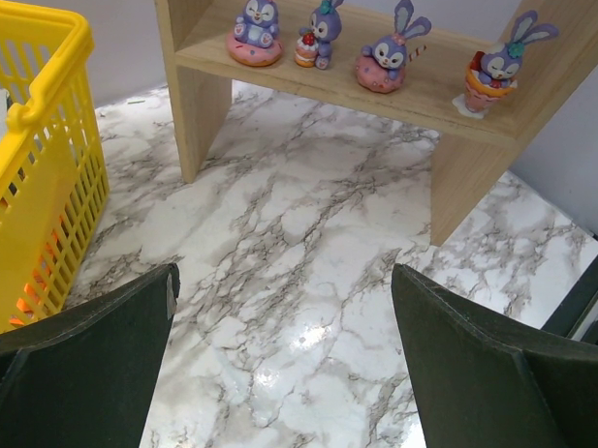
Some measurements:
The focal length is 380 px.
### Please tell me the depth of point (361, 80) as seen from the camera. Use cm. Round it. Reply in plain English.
The range from the camera to point (361, 80) is 40 centimeters.

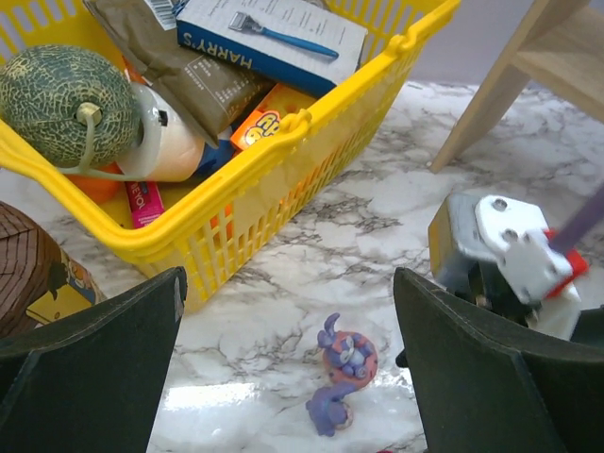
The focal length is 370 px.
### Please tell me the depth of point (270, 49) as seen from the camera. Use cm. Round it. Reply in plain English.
The range from the camera to point (270, 49) is 38 centimeters.

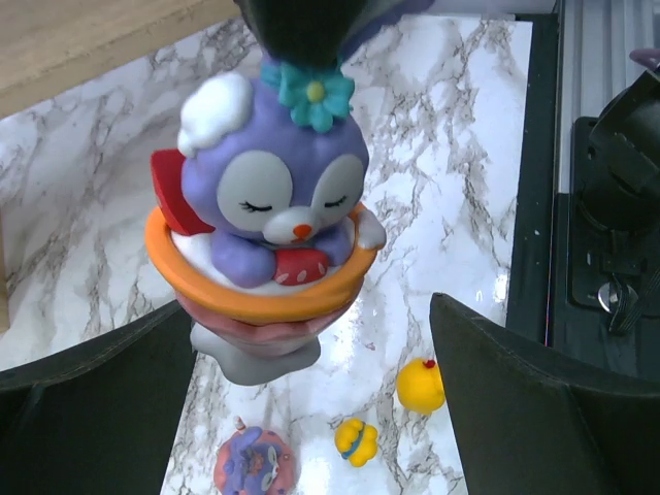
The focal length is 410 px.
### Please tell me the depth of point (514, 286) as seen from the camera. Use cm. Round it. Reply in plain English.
The range from the camera to point (514, 286) is 36 centimeters.

